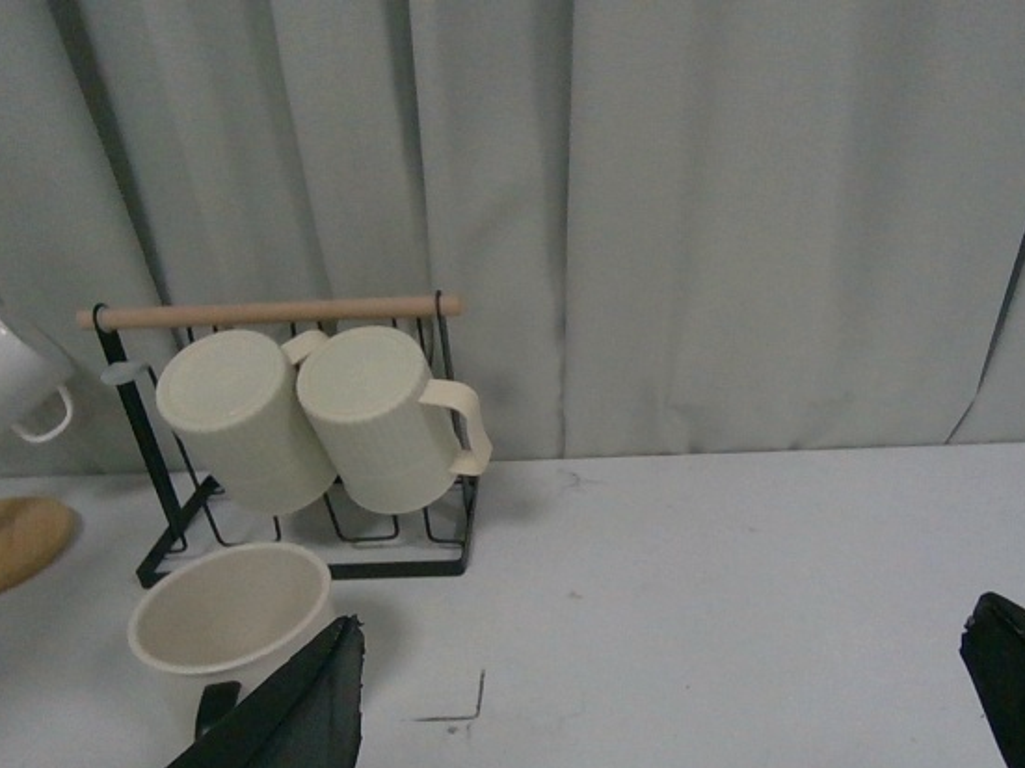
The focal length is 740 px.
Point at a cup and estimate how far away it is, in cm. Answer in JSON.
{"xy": [372, 398], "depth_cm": 41.0}
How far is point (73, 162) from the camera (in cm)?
47.2
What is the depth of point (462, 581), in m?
0.504
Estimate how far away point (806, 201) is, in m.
0.502
